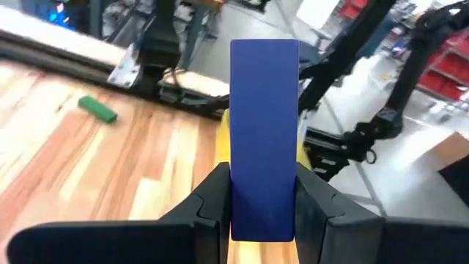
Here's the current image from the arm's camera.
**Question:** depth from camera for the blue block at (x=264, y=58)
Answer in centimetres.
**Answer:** 8.6 cm or so.

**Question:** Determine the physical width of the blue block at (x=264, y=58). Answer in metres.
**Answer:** Maybe 0.024 m.

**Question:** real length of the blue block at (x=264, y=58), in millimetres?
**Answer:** About 76 mm.

